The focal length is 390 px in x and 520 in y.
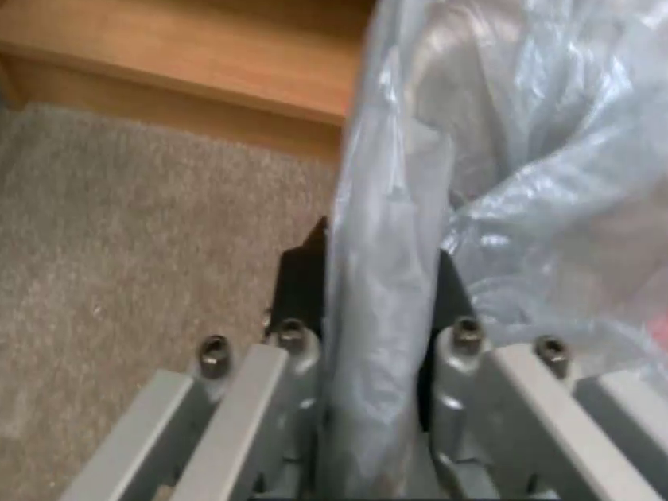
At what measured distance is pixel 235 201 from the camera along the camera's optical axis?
1.294ft

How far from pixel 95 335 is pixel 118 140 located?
0.16 meters

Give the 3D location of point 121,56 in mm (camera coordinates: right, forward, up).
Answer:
(-197, 348, 134)

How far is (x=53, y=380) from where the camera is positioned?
311 mm

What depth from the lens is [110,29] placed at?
1.175 feet

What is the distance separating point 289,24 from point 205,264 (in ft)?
0.68

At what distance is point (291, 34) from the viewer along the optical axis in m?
0.40

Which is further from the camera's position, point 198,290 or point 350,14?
point 350,14

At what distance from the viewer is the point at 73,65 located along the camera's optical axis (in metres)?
0.35

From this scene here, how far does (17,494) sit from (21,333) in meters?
0.10

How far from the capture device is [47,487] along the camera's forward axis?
0.29 m

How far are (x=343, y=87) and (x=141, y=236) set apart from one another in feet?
0.73

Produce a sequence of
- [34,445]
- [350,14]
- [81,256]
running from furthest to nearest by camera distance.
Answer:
[350,14]
[81,256]
[34,445]

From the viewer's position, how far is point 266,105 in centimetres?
36.5

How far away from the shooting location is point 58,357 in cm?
31.7

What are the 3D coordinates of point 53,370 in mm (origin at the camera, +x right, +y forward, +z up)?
(-231, 314, -75)

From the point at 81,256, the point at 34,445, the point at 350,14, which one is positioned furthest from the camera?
the point at 350,14

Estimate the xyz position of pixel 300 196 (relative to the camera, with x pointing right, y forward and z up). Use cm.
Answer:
(-3.5, 41.0, 4.3)

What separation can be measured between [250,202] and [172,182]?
79mm

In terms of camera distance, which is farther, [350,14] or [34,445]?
[350,14]

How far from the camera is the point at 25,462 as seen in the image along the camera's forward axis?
0.948 feet

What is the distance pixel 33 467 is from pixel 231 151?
10.43 inches

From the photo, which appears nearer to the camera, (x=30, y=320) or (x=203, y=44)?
(x=30, y=320)
